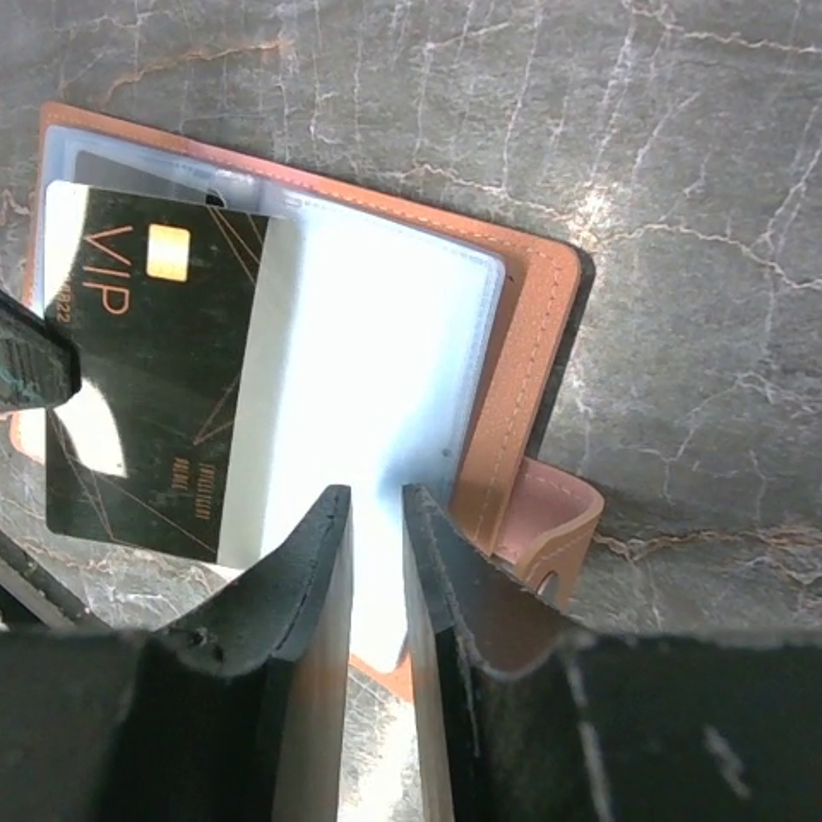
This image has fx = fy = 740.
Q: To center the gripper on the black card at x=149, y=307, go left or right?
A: Left.
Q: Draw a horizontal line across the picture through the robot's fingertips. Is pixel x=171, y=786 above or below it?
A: Below.
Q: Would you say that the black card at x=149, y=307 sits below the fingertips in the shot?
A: No.
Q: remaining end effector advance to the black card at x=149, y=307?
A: About 41 millimeters.
